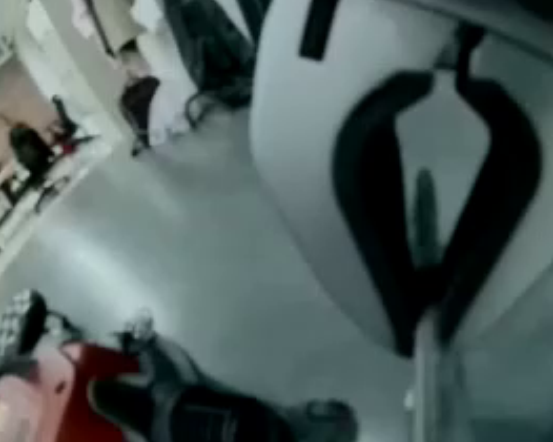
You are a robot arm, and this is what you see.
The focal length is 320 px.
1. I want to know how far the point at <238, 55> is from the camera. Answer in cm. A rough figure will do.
around 205 cm
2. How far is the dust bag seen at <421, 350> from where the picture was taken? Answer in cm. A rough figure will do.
around 9 cm
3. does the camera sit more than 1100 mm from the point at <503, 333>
nope
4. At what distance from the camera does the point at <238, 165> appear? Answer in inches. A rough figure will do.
around 60 in
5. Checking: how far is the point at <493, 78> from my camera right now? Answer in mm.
around 69 mm
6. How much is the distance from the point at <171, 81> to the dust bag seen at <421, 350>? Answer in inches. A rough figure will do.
around 93 in
